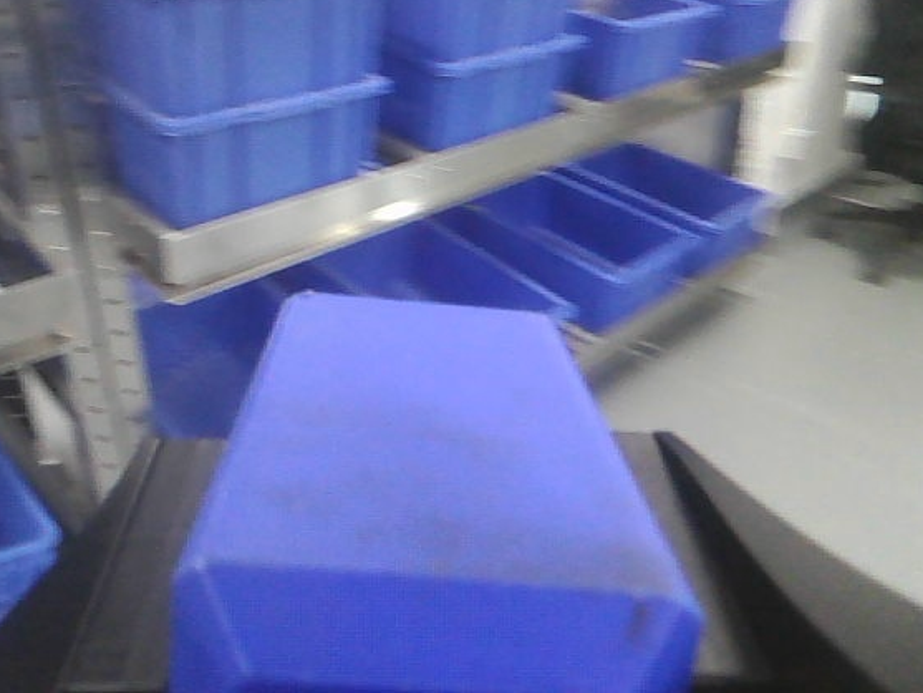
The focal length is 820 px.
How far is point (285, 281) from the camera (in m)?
1.72
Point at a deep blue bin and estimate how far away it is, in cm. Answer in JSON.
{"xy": [211, 12], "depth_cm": 95.8}
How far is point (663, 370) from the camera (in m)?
2.14
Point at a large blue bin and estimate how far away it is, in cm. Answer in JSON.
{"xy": [425, 523], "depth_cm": 7.7}
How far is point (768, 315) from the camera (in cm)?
238.9
